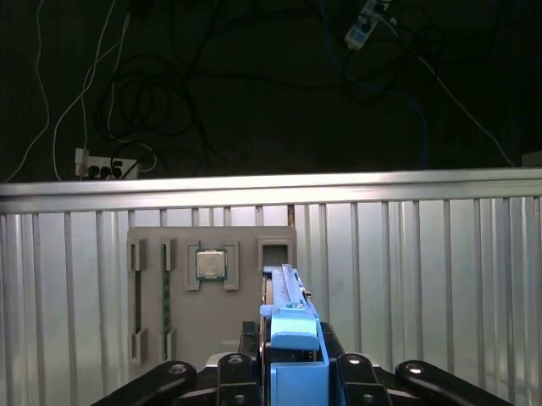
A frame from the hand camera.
Prompt: quick q: the power strip @ (x=102, y=169) farther from cam than the grey holder block @ (x=212, y=288)? Write 1 for yes and 0 for no.
Response: 1

Prompt: quick q: the disk @ (x=287, y=292) farther from cam than the processor chip @ (x=210, y=265)? Write 1 for yes and 0 for no.
Response: 0

Prompt: quick q: the spot at pixel (x=434, y=118) farther from cam than the spot at pixel (x=26, y=328)? Write 1 for yes and 0 for no.
Response: 1

Prompt: quick q: the spot at pixel (x=444, y=340) farther from cam than the spot at pixel (x=299, y=63)? Write 1 for yes and 0 for no.
Response: 0

Prompt: quick q: the spot at pixel (x=356, y=41) farther from cam than the spot at pixel (x=141, y=220)? Write 1 for yes and 0 for no.
Response: 1

Prompt: Find the depth of the spot at pixel (x=190, y=357). Answer in inches.
Response: 16.1

Prompt: Distance from the processor chip @ (x=210, y=265) to the power strip @ (x=102, y=169)? Answer in inches.
Response: 39.1

Prompt: How far apart are the grey holder block @ (x=212, y=288) and the spot at pixel (x=434, y=118) in real space, point to point? Answer in inches.
Response: 46.8

